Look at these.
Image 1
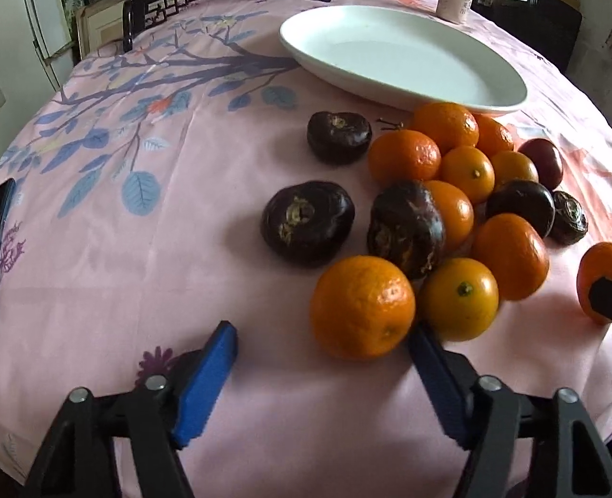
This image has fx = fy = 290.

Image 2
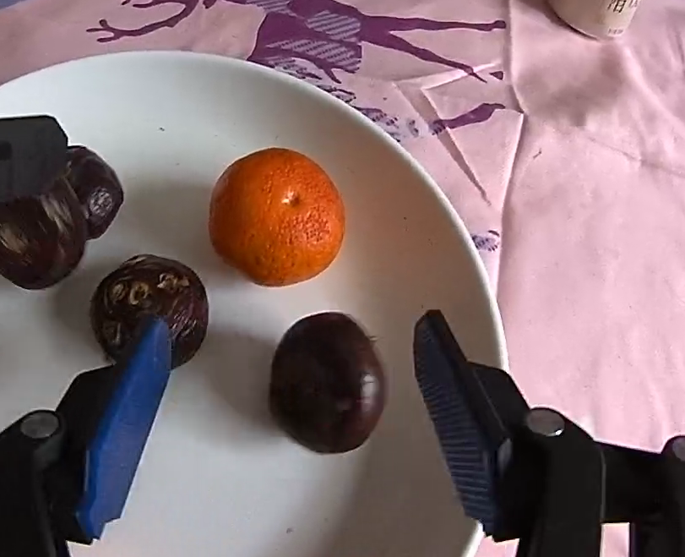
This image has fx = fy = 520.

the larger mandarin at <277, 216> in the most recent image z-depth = 15.8 centimeters
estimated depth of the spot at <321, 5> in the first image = 37.3 centimeters
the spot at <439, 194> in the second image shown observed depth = 17.7 centimeters
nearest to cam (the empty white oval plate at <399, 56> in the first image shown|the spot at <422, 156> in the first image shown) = the spot at <422, 156> in the first image shown
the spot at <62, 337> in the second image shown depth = 16.8 centimeters
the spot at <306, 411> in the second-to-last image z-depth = 10.3 centimeters
